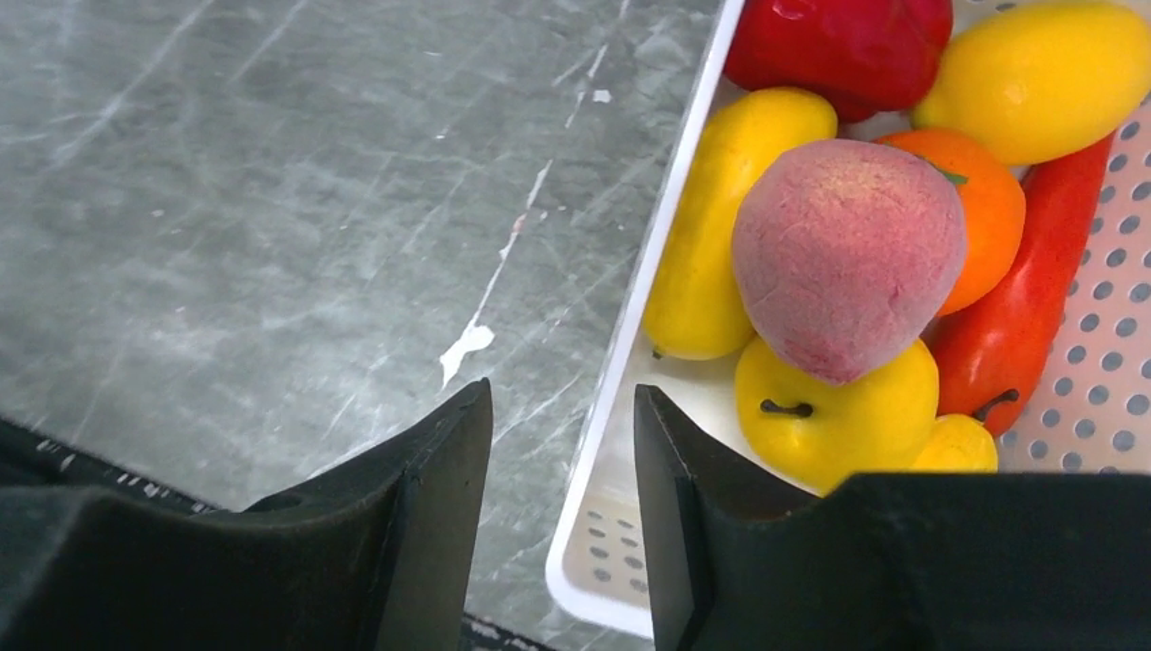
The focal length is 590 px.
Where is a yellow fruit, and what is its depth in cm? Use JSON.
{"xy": [696, 326], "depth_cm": 23.6}
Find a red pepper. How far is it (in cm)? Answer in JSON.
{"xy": [853, 50], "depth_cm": 21.5}
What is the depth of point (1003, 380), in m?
0.248
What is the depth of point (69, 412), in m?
0.271
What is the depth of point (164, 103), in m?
0.259
